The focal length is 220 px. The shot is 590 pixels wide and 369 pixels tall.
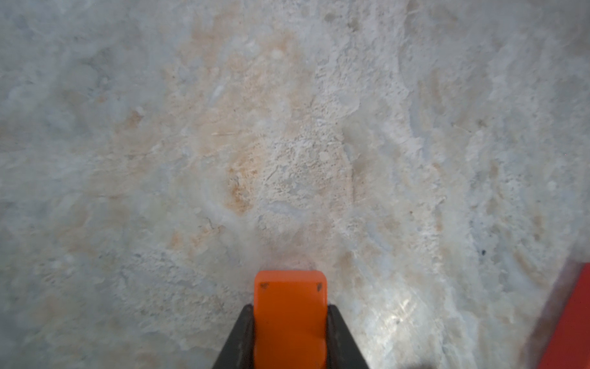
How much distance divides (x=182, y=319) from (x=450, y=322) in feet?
0.415

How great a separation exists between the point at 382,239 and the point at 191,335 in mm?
98

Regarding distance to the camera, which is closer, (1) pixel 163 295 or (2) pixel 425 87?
(1) pixel 163 295

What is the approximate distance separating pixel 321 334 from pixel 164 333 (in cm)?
7.1

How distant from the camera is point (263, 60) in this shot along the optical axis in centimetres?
11.3

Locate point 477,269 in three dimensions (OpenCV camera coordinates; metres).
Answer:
(0.091, 0.040, 0.109)

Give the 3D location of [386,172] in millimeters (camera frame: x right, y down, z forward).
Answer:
(46, -6, 111)

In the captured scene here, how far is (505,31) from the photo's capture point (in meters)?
0.125

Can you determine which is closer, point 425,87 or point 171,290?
point 171,290

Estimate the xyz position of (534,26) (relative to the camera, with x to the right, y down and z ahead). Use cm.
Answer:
(13.4, -8.3, 12.7)

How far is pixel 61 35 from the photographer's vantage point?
0.107m

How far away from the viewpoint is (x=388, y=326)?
0.336ft

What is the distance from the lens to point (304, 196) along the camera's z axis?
0.106 m

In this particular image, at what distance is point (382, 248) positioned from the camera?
0.349 ft

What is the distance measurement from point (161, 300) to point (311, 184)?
85 mm

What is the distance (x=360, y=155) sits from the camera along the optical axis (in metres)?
0.111

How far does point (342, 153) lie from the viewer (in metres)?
0.110

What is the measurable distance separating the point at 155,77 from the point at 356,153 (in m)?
0.106

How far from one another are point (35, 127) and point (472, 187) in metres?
0.216

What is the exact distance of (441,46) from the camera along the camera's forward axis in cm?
12.1
